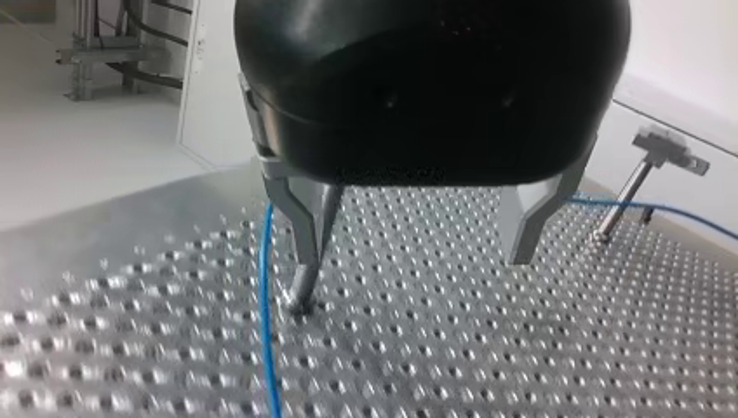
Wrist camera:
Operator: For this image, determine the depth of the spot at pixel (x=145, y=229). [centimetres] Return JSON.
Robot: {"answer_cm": 31.1}
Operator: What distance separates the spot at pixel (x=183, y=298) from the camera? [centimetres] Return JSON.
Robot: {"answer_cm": 27.5}
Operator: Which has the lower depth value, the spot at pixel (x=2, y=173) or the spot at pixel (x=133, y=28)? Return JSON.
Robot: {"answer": "spot at pixel (x=2, y=173)"}
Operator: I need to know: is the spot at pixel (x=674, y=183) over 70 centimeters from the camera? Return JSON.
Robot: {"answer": true}
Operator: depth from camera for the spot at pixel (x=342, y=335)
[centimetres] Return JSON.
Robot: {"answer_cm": 28.9}
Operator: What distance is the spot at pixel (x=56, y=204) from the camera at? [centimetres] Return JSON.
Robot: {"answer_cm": 131.4}
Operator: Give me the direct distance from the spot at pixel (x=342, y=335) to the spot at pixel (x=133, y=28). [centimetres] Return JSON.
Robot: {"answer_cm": 195.2}
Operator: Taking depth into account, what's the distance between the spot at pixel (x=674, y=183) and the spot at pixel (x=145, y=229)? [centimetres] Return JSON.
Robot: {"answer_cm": 99.2}
